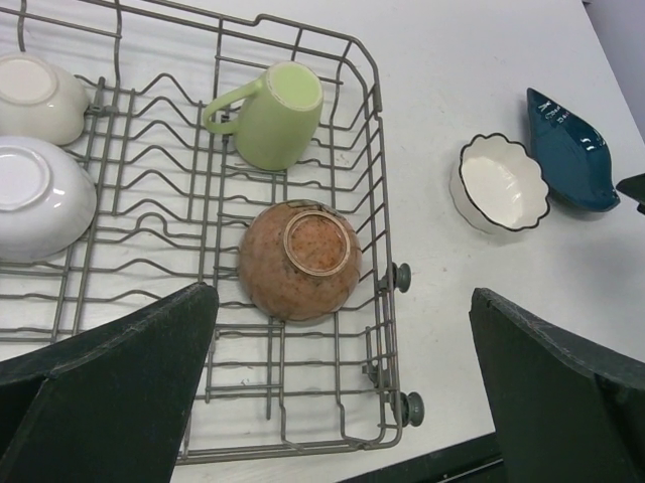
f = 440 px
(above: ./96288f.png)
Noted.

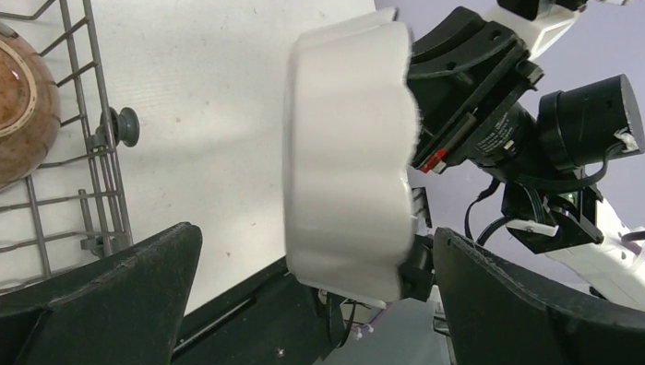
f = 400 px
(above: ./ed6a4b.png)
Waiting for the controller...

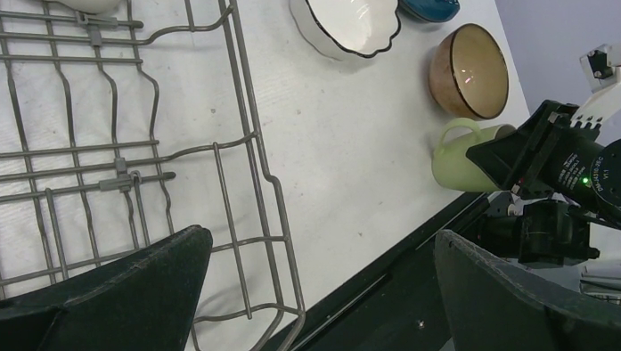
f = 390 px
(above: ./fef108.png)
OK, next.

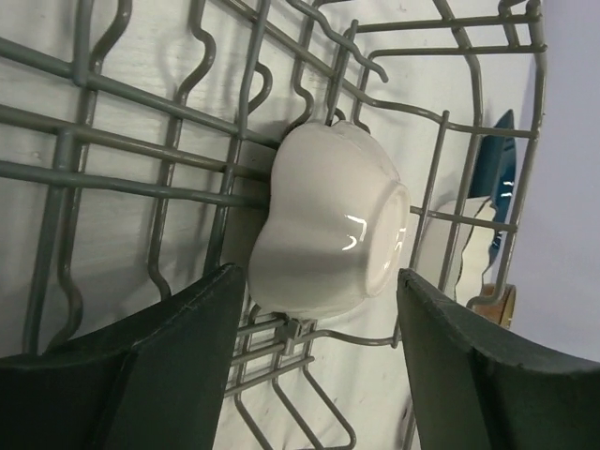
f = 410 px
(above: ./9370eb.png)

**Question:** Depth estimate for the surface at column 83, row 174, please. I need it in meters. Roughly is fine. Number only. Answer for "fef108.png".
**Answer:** 0.31

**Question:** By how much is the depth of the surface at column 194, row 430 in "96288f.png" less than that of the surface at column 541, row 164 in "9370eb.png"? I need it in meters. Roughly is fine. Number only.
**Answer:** 0.31

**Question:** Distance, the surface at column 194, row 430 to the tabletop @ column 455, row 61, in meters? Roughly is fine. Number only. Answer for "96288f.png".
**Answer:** 0.61

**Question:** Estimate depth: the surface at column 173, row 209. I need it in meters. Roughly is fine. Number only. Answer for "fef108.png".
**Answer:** 0.34

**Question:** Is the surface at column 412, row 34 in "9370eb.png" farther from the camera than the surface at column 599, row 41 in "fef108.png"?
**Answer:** no

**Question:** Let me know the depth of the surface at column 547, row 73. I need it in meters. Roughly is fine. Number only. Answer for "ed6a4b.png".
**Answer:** 0.66

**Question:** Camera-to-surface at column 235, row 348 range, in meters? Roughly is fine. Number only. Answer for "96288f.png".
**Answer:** 0.43

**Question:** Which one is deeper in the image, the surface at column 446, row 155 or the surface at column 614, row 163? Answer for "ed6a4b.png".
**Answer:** surface at column 614, row 163

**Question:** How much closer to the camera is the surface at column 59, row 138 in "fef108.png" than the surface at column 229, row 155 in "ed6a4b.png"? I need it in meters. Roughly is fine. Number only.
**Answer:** 0.16

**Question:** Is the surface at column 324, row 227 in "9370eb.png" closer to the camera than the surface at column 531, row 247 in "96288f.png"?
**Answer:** yes

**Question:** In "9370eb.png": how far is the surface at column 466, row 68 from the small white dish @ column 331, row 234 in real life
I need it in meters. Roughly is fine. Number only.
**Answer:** 0.32

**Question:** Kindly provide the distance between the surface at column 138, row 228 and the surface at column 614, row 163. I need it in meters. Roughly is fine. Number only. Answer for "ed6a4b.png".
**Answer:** 0.70

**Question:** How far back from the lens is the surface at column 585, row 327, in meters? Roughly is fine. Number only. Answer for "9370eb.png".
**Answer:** 0.72

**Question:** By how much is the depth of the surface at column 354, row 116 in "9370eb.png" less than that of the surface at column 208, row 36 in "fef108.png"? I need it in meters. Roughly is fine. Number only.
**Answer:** 0.14

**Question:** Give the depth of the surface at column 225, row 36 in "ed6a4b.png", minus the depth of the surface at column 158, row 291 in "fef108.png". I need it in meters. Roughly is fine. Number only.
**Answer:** 0.36

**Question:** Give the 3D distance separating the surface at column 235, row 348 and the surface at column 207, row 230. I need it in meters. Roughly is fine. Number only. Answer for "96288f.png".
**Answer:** 0.13

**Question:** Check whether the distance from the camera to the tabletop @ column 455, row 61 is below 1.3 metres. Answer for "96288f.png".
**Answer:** yes

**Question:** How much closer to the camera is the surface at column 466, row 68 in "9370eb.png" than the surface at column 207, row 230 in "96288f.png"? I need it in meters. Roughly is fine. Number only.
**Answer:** 0.08

